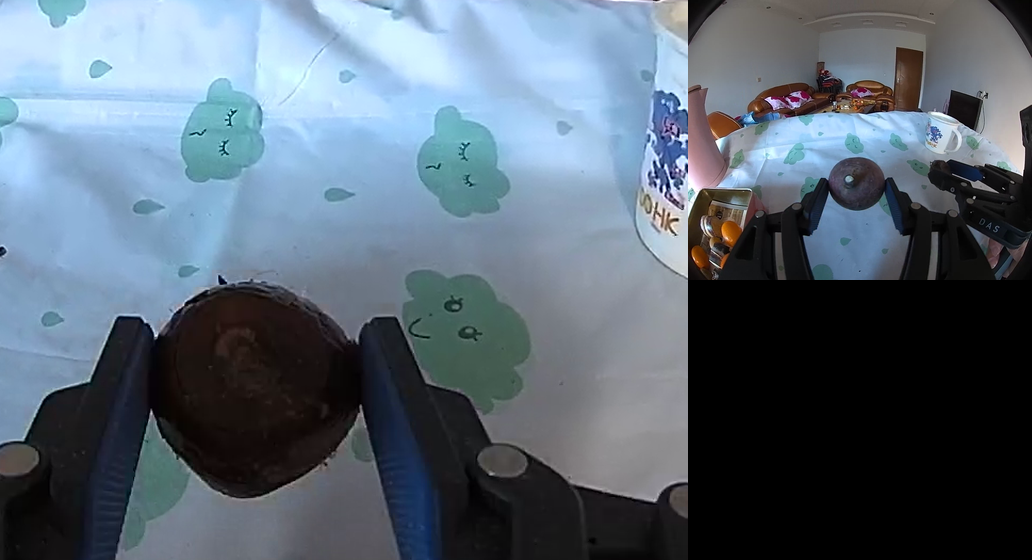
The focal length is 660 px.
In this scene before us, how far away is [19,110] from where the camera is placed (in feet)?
1.090

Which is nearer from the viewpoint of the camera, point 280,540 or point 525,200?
point 280,540

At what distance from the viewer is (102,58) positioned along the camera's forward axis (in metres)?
0.339

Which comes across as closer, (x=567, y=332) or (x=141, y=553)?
(x=141, y=553)

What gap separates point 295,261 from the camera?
0.845 feet

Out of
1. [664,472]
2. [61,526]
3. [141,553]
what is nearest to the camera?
[61,526]

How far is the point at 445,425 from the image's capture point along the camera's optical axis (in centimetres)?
9.5

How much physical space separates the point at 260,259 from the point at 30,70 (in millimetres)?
205

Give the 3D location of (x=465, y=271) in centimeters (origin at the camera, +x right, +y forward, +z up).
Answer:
(4.7, 25.3, 0.2)

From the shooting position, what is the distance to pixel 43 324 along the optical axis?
0.225 metres

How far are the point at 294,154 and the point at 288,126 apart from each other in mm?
20

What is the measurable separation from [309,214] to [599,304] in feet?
0.419

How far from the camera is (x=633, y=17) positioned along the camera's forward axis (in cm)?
32.7

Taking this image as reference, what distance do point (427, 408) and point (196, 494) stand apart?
0.104 meters

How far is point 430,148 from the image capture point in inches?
12.62

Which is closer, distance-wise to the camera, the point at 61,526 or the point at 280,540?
the point at 61,526

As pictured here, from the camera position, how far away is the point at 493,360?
21.8cm

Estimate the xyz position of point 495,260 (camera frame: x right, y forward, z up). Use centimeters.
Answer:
(6.1, 25.9, 0.6)

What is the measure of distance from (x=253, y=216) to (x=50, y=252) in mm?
89

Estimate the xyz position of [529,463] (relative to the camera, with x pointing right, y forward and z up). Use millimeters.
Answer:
(26, 85, -25)

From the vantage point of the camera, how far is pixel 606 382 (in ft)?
0.688

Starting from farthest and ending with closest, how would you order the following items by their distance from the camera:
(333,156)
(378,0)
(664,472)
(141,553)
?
1. (378,0)
2. (333,156)
3. (664,472)
4. (141,553)

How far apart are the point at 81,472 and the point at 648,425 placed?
7.01 inches
